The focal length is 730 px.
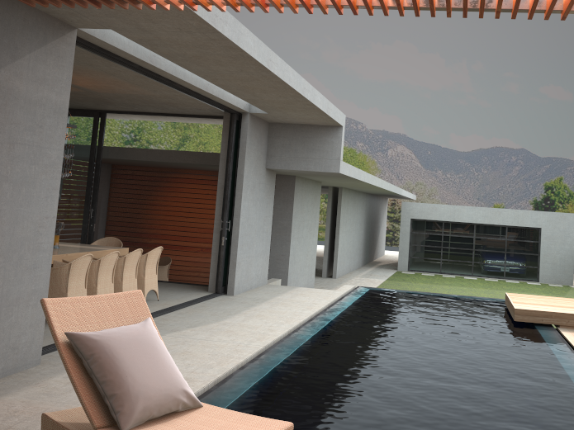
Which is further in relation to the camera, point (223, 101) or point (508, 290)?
point (508, 290)

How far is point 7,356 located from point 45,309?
3.36m

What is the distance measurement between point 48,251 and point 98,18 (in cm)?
227

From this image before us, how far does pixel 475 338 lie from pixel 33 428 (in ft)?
23.4

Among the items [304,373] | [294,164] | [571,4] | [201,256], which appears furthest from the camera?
[201,256]

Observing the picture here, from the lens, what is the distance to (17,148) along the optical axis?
6.56 meters

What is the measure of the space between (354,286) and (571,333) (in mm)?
5641

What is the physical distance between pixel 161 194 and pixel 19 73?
39.2 ft

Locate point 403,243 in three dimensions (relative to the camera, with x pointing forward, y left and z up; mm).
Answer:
(29527, -4705, -1159)

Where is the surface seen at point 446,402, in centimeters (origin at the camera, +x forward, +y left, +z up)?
(678, -145, -169)

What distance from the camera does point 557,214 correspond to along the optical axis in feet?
92.3

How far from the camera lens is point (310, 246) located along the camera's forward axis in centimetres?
1952

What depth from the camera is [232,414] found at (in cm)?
394

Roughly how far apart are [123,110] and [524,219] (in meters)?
19.0

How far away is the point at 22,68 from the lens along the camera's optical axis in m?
6.48

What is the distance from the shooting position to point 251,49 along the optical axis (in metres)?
7.92

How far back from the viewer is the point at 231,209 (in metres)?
13.4

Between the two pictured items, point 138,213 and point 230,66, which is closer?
point 230,66

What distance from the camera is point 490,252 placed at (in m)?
28.9

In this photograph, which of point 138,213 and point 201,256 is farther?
point 138,213

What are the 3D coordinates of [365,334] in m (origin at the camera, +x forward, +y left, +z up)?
(10.10, -1.07, -1.61)

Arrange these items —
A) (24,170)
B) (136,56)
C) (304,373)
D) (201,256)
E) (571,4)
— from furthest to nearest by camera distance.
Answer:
(201,256)
(136,56)
(304,373)
(24,170)
(571,4)

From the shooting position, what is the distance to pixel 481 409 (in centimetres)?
660
